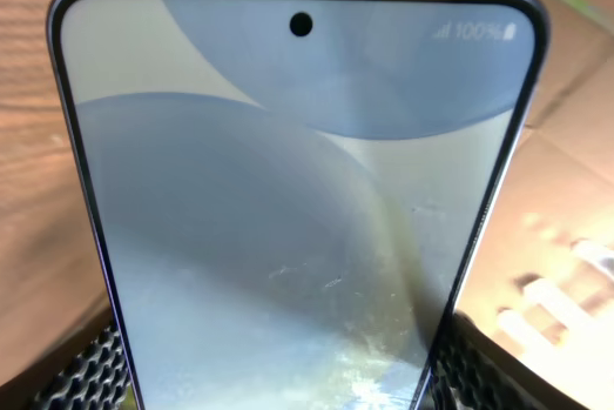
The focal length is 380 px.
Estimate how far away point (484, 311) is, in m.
0.986
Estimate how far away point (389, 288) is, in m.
0.080
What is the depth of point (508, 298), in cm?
95.5
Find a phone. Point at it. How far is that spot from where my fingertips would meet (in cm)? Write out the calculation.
Where the fingertips would meet: pixel (266, 334), depth ≈ 9.5 cm
Phone: pixel (296, 116), depth ≈ 6.5 cm
Forward = object depth − fingertip depth = 6.5 − 9.5 = -3.0 cm
Right of the fingertips ≈ 0.5 cm
Down from the fingertips ≈ -4.8 cm
Total distance = √(forward² + right² + down²) = √((-3.0)² + 0.5² + (-4.8)²) = 5.7 cm
